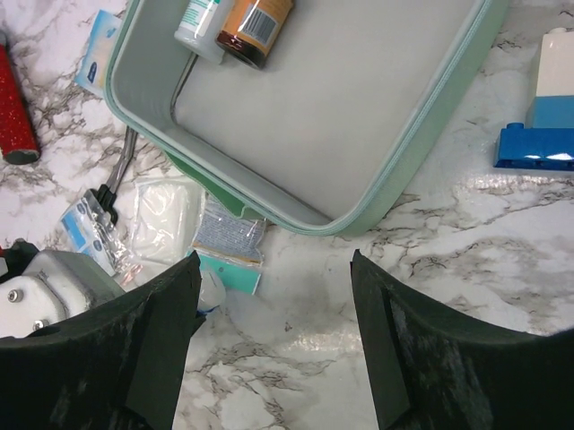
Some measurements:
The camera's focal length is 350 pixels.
> What's the camera depth reading for the blue-and-white toy block @ (546,117)? (in centimeters)
roughly 20.6 cm
> What's the camera depth reading for the surface at (120,281)? (in centimeters)
roughly 39.6 cm
> What's the camera depth reading for the surface at (94,324)? (in centimeters)
roughly 7.9 cm
> What's the camera depth reading for the surface at (328,281)? (in centimeters)
roughly 29.2 cm
> What's the camera depth reading for the surface at (103,334)? (in centimeters)
roughly 7.3 cm
> What's the camera depth reading for the surface at (252,16)? (in centimeters)
roughly 27.9 cm
> distance from camera to the surface at (361,377)? (in centimeters)
roughly 27.7 cm
